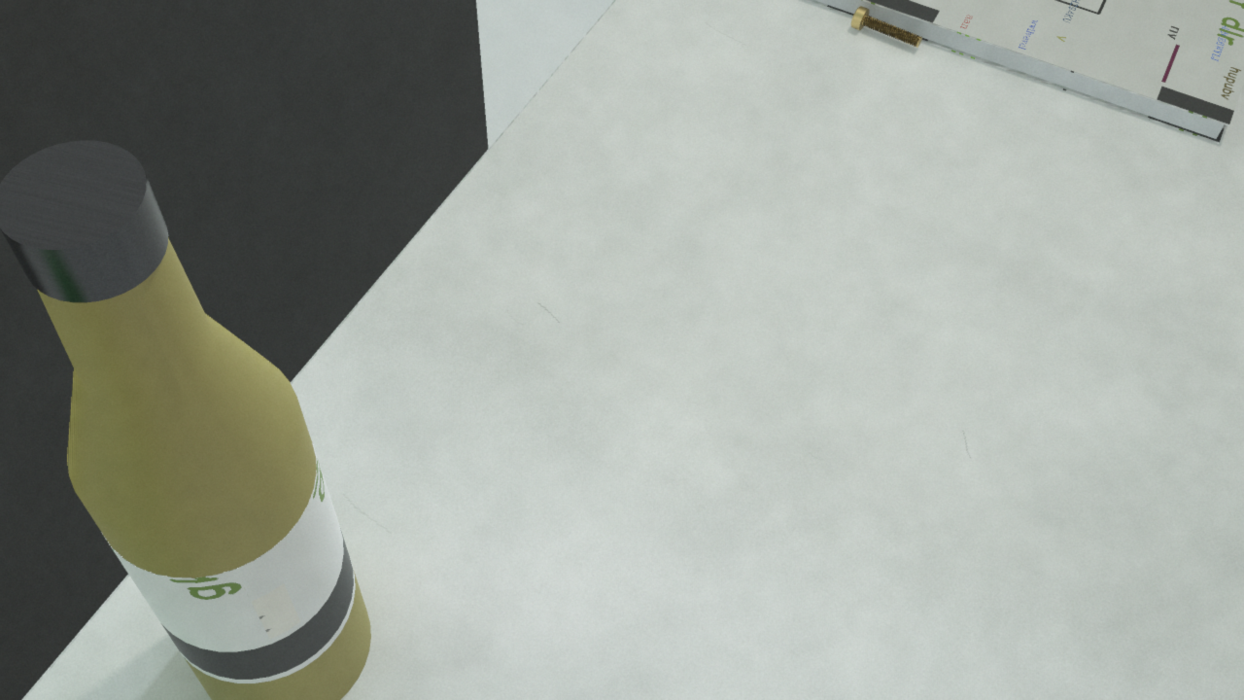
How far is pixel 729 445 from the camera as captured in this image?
0.498 m

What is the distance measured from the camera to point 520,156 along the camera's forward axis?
58.6 centimetres

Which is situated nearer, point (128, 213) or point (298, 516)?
point (128, 213)

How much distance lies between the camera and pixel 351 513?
0.476 metres

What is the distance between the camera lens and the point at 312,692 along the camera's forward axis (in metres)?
0.416

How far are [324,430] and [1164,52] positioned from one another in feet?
1.437

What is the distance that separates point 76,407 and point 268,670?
12.3 cm

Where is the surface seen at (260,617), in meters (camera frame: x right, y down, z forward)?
(-0.103, 0.076, 0.363)

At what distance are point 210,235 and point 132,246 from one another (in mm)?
805

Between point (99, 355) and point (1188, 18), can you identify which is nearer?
point (99, 355)

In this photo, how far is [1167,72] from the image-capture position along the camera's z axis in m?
0.613

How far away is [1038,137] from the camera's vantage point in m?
0.602

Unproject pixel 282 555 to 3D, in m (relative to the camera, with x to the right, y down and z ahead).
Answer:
(-0.093, 0.056, 0.347)

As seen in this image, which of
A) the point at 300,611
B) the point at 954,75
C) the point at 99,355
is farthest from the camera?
the point at 954,75

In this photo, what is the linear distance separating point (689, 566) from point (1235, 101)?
1.171 ft

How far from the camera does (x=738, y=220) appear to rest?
567 millimetres

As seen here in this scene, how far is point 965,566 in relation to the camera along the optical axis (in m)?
0.471

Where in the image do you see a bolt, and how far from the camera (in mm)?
(882, 27), 634 mm
